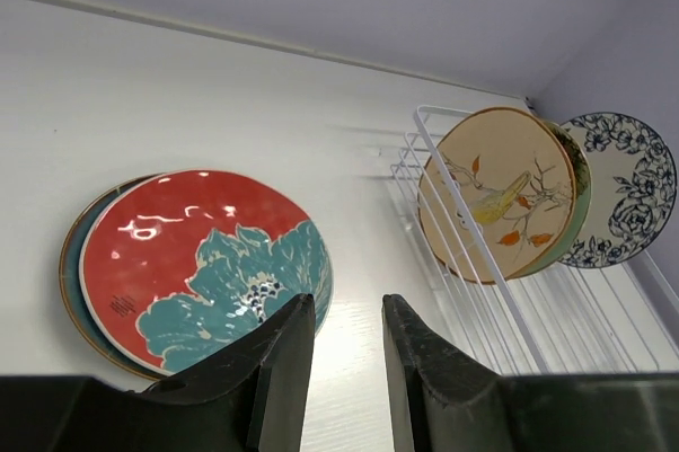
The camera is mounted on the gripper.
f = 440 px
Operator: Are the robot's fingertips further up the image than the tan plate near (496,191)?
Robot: No.
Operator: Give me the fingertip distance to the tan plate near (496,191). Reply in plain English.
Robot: Straight-line range from the fingertips to the tan plate near (496,191): 385 mm.
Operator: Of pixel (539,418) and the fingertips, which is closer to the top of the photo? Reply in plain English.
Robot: The fingertips are closer to the top edge than pixel (539,418).
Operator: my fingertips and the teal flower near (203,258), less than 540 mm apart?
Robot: yes
